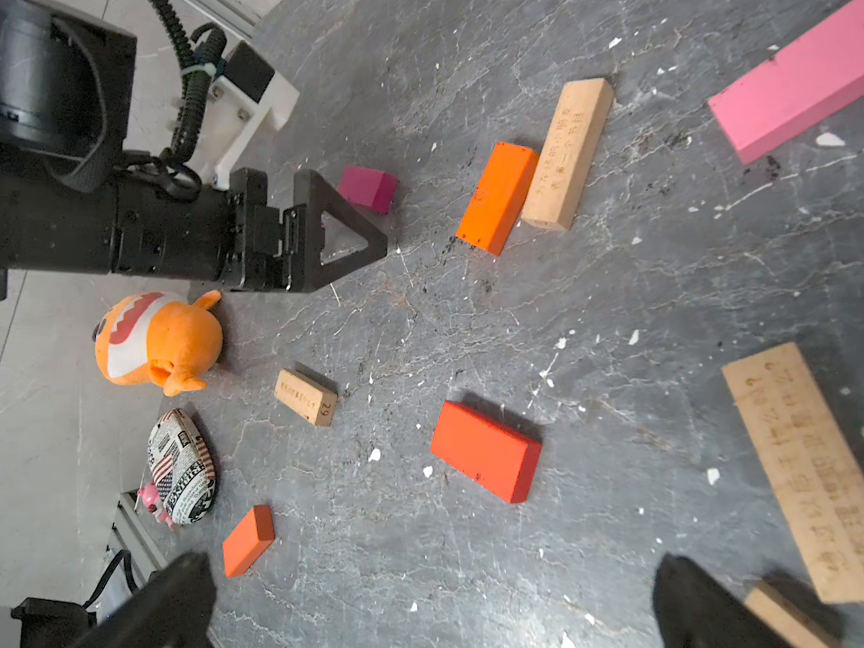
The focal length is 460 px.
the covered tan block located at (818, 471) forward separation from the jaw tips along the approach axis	52 millimeters
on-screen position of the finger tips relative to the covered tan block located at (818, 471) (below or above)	below
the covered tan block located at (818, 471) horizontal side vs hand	right
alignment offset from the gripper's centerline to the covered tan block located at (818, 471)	right 124 millimeters, down 23 millimeters
